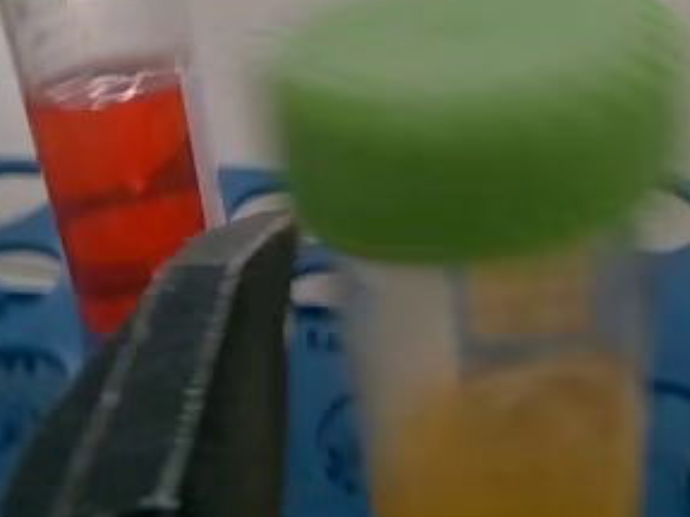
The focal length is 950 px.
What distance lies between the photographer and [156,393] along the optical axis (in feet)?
0.219

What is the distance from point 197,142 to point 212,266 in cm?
8.8

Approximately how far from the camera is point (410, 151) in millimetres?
68

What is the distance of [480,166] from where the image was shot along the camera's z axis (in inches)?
2.65

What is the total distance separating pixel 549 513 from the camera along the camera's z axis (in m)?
0.091

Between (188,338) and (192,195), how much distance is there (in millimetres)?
99

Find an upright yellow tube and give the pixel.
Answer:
(494, 286)

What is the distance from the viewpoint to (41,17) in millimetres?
145

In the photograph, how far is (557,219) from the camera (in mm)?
69

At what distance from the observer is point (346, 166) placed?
7.1 centimetres

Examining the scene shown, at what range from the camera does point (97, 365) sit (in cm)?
7.0

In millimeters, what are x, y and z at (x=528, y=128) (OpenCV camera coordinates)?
(13, -9, 67)

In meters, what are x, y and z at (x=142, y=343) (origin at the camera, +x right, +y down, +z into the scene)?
(-0.015, 0.006, 0.072)
